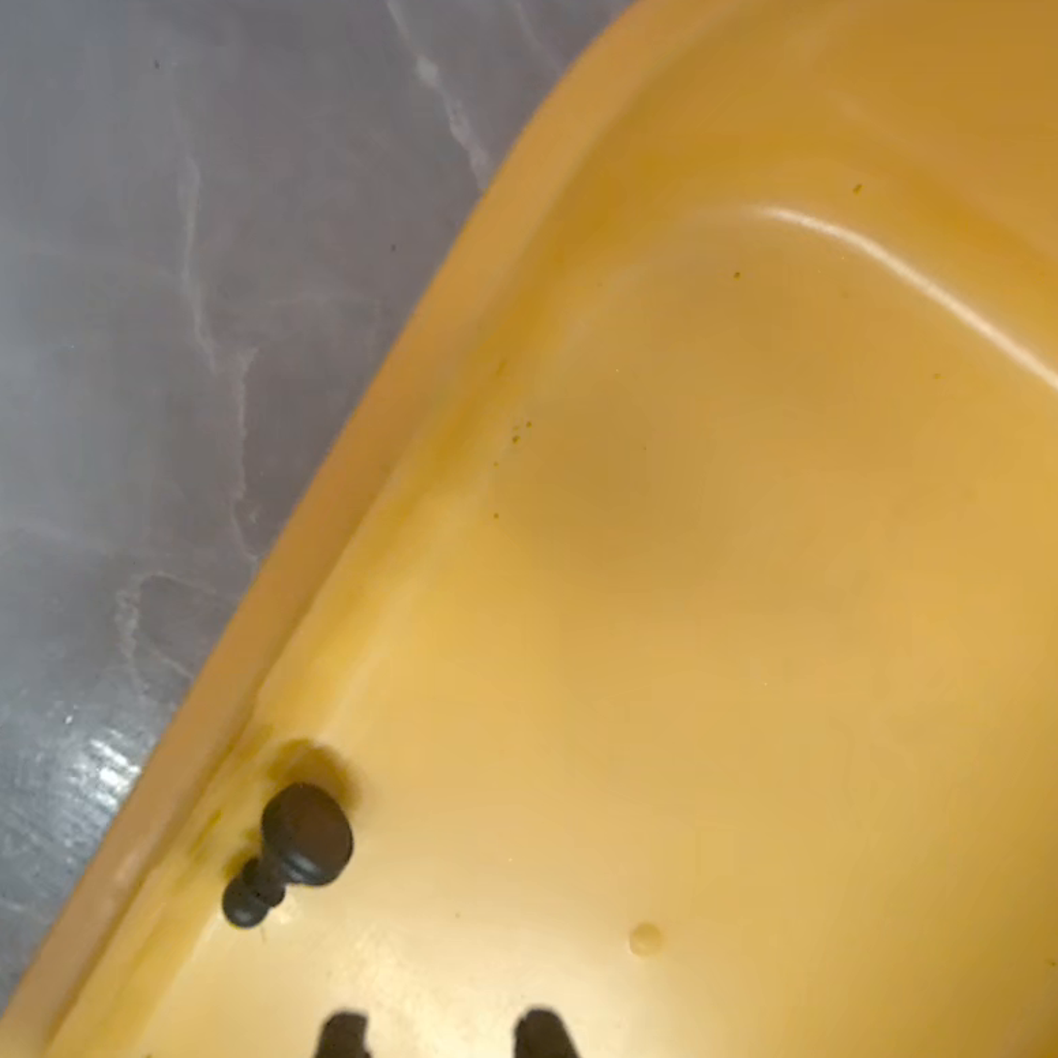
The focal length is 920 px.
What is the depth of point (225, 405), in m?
0.144
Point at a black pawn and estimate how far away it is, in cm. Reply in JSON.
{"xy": [300, 822], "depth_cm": 14.4}
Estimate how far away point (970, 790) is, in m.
0.154
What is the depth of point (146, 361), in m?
0.143
